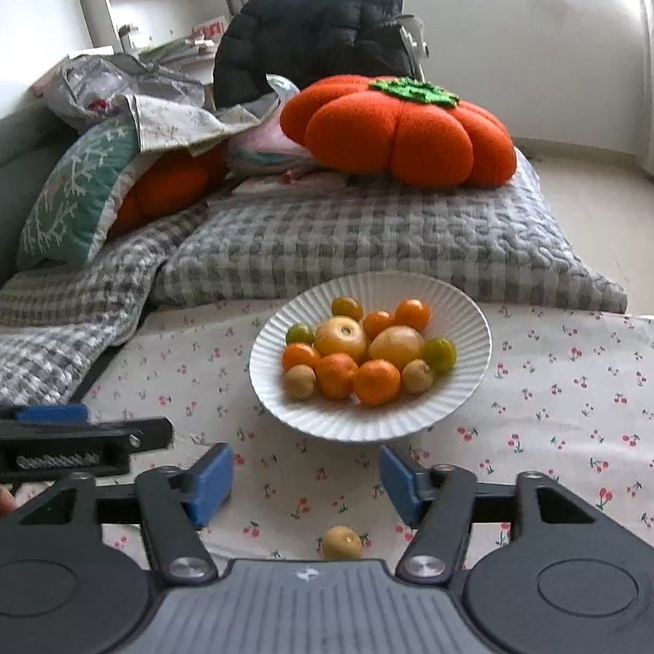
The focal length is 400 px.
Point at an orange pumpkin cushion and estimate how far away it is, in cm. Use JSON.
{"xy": [414, 130], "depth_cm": 43.7}
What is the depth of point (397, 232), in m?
0.44
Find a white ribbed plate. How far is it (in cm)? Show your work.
Position in the image: (456, 319)
Edge pixels: (250, 357), (490, 357)
Apparent span = 490 - 250 = 240 px
Physical span ≈ 21.0 cm
Distance = focal length × physical span / apparent span = 400 × 21.0 / 240 = 35.0 cm
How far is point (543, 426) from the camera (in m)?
0.29
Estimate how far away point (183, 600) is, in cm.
4.9
